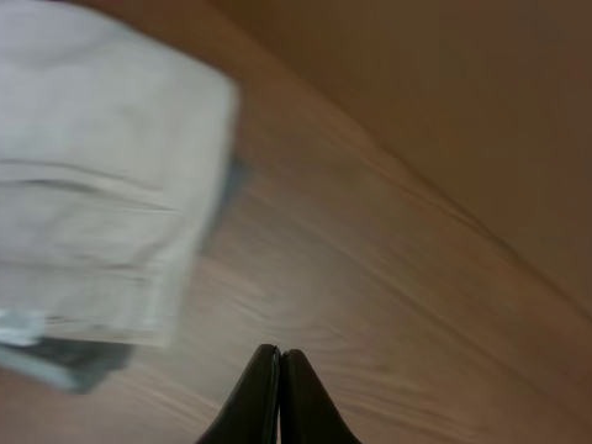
As for point x=463, y=412 and point x=423, y=73, the farther away is point x=463, y=412.
Along the camera's viewing axis, point x=454, y=254 is 0.567 meters out.
Between point x=423, y=73 and point x=265, y=78, the distance is 0.180 meters.
Point x=580, y=137 appears at a camera distance of 0.389 meters.
Looking through the camera, point x=265, y=78 is about 0.476 meters away.
The scene depth at point x=387, y=253 is 0.515 meters.
The z-distance from the camera to point x=576, y=195 is 0.459 meters.
